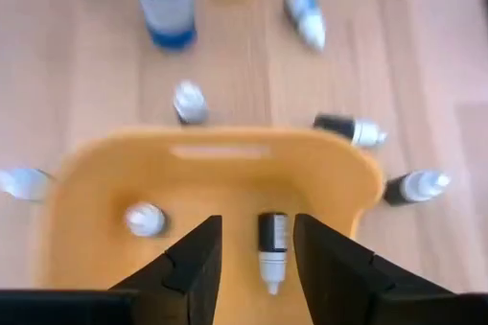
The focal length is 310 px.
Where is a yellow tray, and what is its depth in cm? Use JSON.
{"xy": [235, 173], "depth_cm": 19.8}
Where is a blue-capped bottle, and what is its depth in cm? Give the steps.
Position in the image: (169, 13)
Opposite edges: (147, 25), (195, 25)
Size in pixels = 195 - 147 = 48 px
True size ≈ 3.3 cm
Distance from the camera = focal length · true size / size in pixels = 310 · 3.3 / 48 = 21.3 cm
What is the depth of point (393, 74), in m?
0.236
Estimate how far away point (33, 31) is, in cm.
22.9
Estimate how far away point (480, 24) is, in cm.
25.1
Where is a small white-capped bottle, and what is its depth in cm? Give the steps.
Position in the image: (418, 186)
Opposite edges: (414, 172), (419, 201)
Size in pixels = √((419 - 414)² + (201 - 172)²) = 29 px
True size ≈ 1.8 cm
Distance from the camera = focal length · true size / size in pixels = 310 · 1.8 / 29 = 19.2 cm
